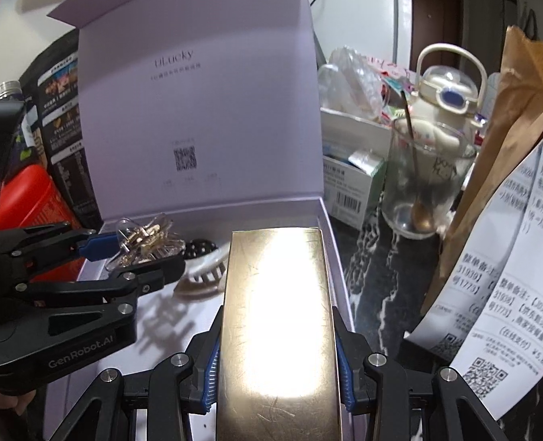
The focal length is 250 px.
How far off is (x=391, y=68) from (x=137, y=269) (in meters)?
0.75

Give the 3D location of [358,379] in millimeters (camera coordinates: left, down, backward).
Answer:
(-27, 49, -63)

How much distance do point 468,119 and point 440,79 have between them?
0.06 m

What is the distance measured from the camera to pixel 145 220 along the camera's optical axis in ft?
0.72

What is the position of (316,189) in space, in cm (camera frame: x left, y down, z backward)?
(-3.8, -2.6, -20.5)

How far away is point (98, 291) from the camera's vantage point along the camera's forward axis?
0.305 feet

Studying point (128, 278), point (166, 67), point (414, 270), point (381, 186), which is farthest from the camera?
point (381, 186)

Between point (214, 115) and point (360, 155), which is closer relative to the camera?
point (214, 115)

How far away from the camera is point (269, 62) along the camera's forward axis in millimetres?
164

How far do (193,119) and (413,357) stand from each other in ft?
0.86

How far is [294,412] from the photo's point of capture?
0.07 meters

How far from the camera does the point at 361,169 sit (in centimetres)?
21.3

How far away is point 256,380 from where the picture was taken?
0.07 m

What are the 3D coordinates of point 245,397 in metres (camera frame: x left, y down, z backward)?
(0.010, 0.061, -0.070)

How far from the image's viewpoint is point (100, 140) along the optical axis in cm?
18.7

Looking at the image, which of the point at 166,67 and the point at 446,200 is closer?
the point at 166,67

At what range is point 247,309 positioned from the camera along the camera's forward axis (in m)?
0.09

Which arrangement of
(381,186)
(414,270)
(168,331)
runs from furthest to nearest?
(381,186), (414,270), (168,331)

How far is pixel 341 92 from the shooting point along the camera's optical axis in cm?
25.6

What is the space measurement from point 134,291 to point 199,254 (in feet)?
0.34

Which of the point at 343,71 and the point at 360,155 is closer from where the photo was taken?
the point at 360,155

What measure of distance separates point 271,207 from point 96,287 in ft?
0.49

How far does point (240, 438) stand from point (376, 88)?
1.120 ft
